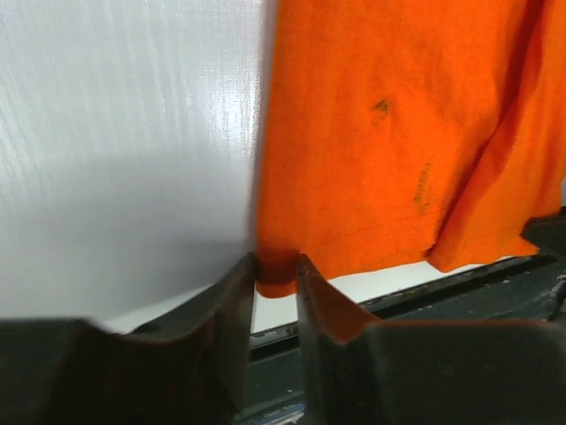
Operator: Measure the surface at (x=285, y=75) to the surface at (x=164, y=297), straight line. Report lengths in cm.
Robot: They're about 9.6cm apart.
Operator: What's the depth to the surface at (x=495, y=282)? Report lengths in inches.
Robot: The surface at (x=495, y=282) sits about 10.0in away.
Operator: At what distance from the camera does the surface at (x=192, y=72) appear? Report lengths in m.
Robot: 0.101m, roughly.
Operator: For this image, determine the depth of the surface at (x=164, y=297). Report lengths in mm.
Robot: The surface at (x=164, y=297) sits about 139mm away.
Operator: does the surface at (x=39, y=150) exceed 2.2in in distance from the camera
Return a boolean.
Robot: True
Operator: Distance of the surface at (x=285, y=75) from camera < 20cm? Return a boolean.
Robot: True
